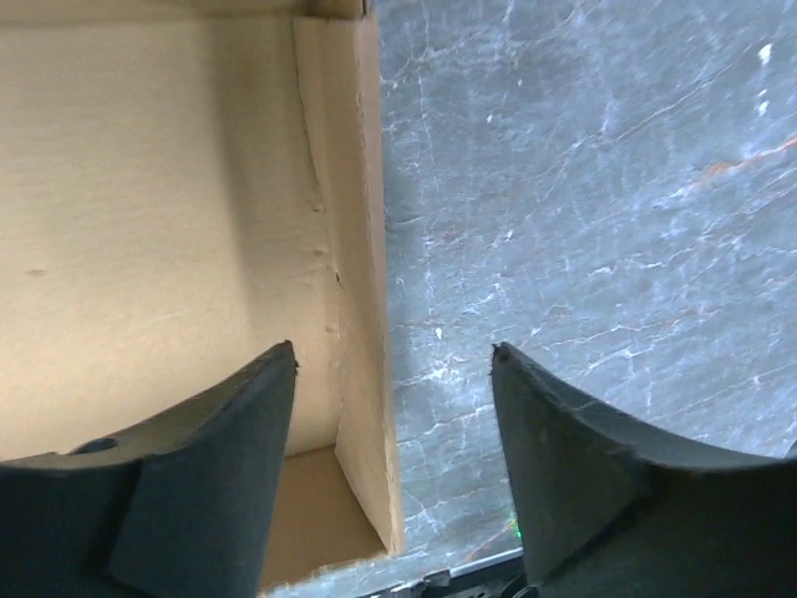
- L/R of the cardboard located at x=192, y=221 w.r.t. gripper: Left
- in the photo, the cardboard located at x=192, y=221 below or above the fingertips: Above
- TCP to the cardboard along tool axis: 3.8 cm
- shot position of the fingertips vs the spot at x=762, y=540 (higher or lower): Higher
